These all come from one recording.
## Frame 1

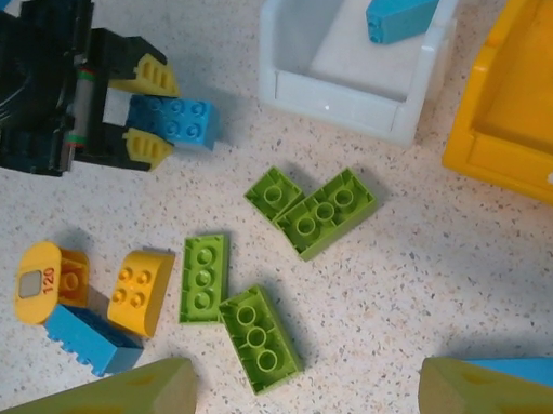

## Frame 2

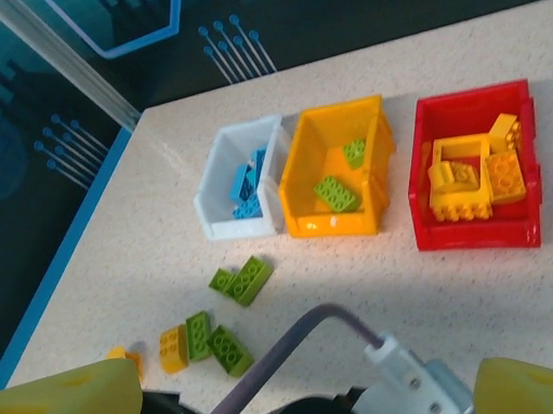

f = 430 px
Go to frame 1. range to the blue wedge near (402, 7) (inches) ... 12.1
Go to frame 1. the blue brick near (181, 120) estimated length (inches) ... 2.5
